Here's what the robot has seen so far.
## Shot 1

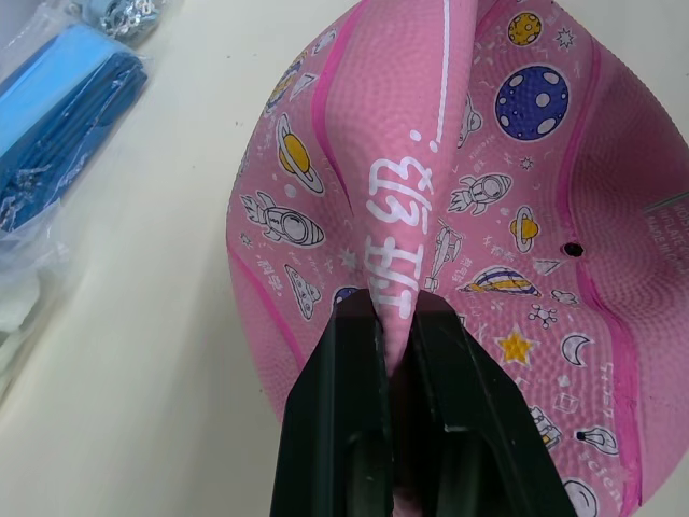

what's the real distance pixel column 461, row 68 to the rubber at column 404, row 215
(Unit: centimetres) Approx. 4.0 cm
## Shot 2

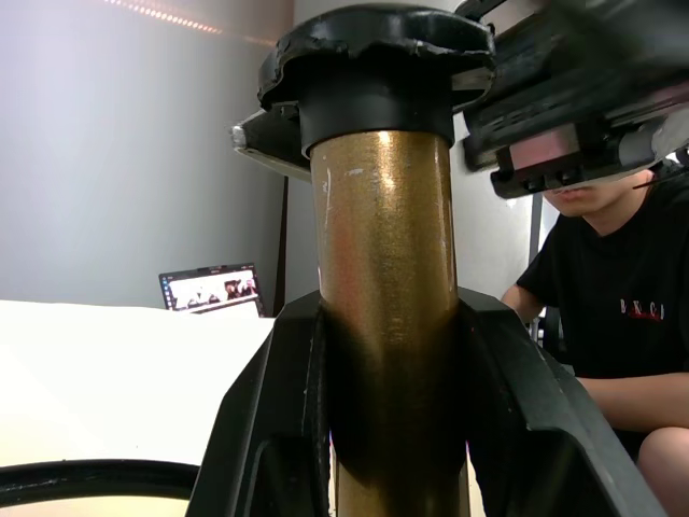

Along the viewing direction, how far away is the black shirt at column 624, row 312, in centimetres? Approx. 84.7 cm
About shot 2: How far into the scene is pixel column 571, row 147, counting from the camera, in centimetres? Approx. 10.2 cm
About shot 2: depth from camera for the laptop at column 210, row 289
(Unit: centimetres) Approx. 103.5 cm
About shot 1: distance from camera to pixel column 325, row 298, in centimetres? Approx. 12.2 cm
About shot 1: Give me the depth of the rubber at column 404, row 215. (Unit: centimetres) Approx. 7.2 cm
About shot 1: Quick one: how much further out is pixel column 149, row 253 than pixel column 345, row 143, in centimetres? Approx. 21.8 cm
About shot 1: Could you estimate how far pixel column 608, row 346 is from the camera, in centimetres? Approx. 11.2 cm
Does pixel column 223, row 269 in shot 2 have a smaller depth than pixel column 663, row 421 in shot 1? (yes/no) No
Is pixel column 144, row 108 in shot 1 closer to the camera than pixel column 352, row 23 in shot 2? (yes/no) No
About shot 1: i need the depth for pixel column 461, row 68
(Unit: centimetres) Approx. 8.9 cm
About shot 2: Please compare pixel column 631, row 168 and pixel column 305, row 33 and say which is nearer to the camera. Pixel column 305, row 33
